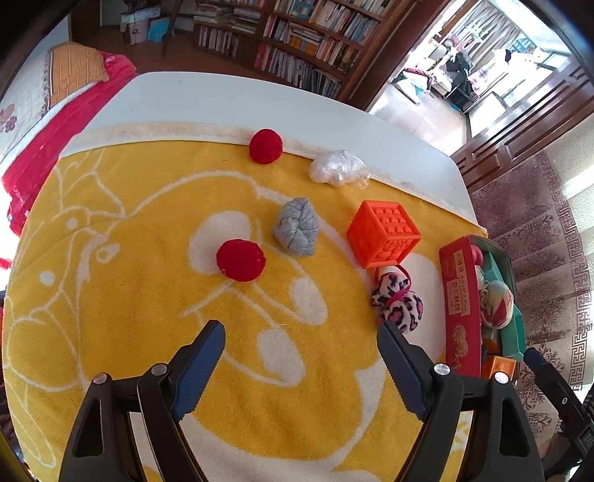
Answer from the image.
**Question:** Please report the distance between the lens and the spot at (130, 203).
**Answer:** About 0.191 metres.

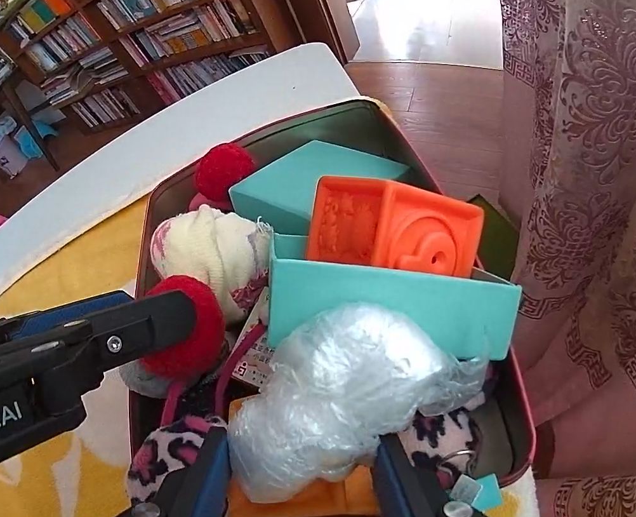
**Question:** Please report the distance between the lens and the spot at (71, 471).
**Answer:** About 0.223 metres.

